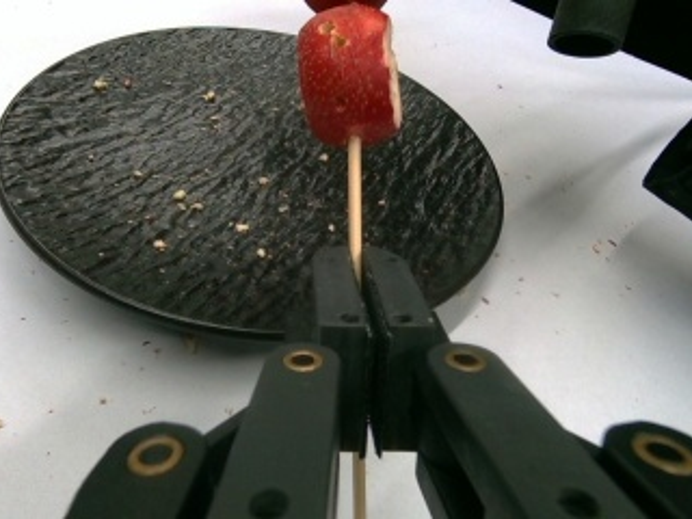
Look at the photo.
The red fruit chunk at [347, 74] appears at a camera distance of 10 cm.
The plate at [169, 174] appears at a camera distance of 19 cm.
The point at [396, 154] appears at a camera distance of 23 cm.
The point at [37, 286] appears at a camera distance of 15 cm.
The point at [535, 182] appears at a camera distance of 26 cm.
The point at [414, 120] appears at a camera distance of 25 cm.
